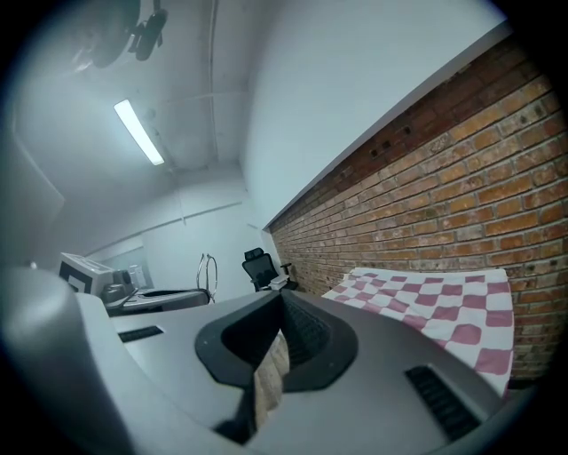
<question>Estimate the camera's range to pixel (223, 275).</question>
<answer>About 232 centimetres</answer>
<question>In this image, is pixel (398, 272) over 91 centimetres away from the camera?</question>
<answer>No</answer>
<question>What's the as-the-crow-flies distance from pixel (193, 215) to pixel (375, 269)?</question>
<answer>About 290 centimetres</answer>
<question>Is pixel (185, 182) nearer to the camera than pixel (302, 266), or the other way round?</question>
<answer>Pixel (302, 266)</answer>
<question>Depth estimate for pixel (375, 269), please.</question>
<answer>About 71 centimetres</answer>
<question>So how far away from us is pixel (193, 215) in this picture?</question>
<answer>About 233 centimetres</answer>
